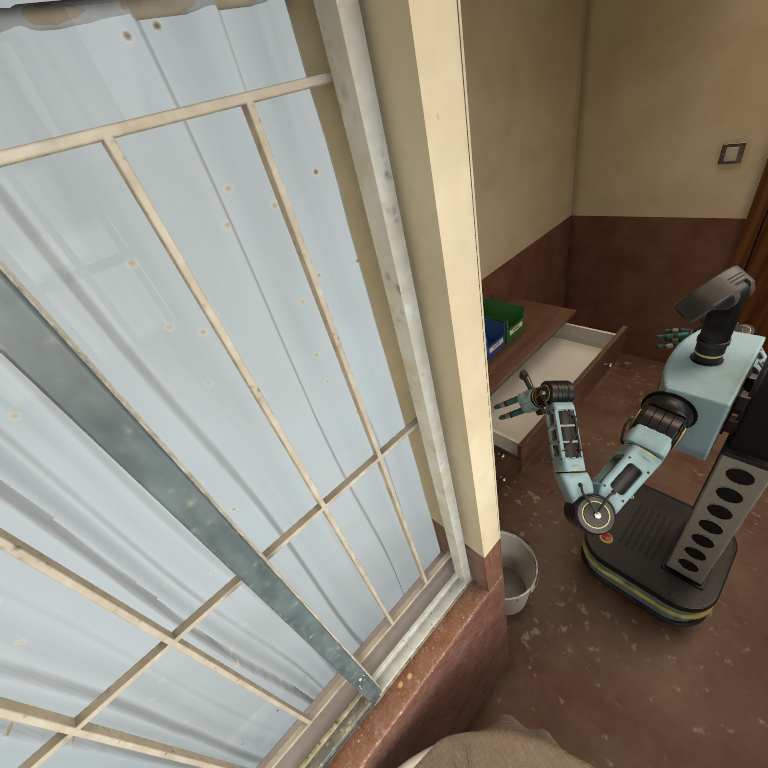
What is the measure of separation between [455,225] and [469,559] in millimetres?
820

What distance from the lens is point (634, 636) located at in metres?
1.413

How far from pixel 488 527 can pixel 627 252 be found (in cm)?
225.4

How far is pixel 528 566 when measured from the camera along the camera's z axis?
1.552 metres

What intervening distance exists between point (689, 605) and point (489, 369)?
1071 millimetres

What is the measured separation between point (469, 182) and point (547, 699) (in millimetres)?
1736

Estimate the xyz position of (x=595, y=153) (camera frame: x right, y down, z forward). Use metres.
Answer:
(1.217, -1.327, 2.099)

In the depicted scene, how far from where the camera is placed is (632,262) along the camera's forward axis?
89.62 inches

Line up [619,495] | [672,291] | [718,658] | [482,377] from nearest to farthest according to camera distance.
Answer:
[482,377]
[619,495]
[718,658]
[672,291]

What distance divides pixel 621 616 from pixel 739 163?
211.5 cm

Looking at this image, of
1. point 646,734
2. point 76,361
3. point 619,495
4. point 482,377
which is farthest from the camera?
point 646,734

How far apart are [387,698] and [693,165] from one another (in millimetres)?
2589

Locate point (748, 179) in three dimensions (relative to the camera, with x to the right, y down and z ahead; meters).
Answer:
(1.724, -0.967, 1.724)

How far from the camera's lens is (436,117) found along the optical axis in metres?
0.344

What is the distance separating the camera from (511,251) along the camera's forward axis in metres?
2.061

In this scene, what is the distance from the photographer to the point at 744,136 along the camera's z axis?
1658mm

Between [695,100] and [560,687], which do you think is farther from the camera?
[695,100]

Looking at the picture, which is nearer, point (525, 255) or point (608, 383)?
point (525, 255)

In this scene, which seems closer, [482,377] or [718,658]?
[482,377]

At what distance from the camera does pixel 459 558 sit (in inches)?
35.38

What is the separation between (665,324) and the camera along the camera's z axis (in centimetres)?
233.9

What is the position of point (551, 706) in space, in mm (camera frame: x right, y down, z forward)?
(605, 1165, 1317)

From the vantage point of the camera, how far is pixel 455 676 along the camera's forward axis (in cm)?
100.5
